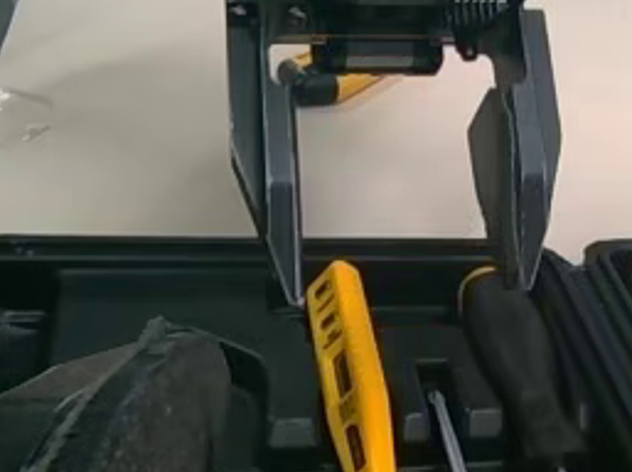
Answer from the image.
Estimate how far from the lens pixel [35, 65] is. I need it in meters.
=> 0.462
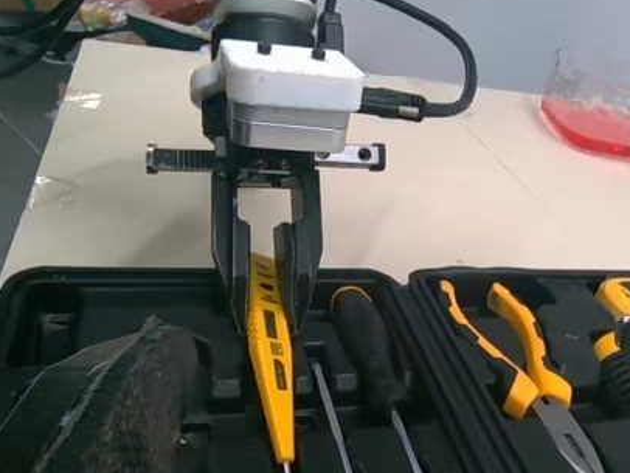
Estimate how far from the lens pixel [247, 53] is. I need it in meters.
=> 0.215
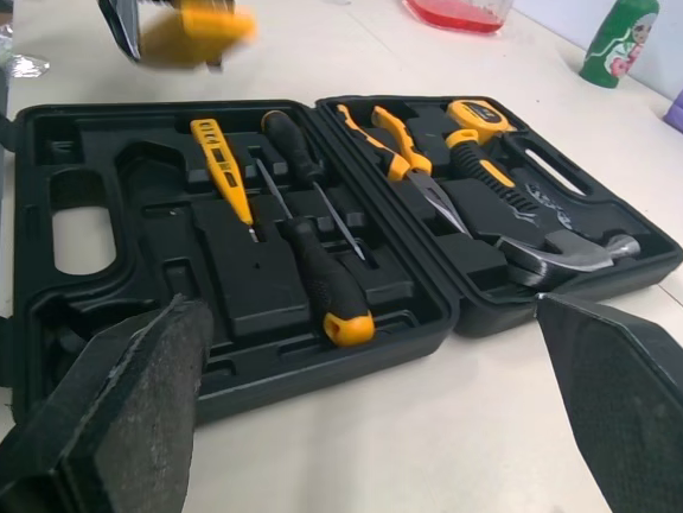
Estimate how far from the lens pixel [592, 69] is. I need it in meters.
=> 0.645
